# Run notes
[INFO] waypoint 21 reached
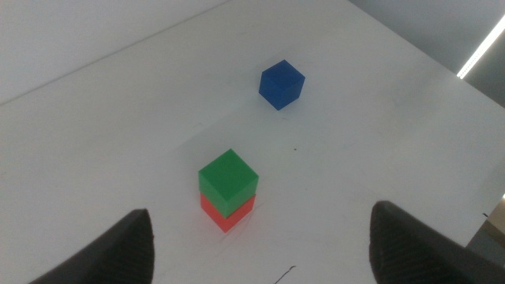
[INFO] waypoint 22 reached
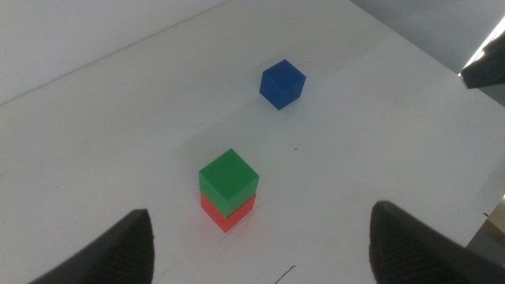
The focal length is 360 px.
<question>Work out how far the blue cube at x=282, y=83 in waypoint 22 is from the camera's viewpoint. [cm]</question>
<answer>57.2 centimeters</answer>
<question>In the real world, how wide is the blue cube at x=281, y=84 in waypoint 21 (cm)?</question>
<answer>7.1 centimeters</answer>
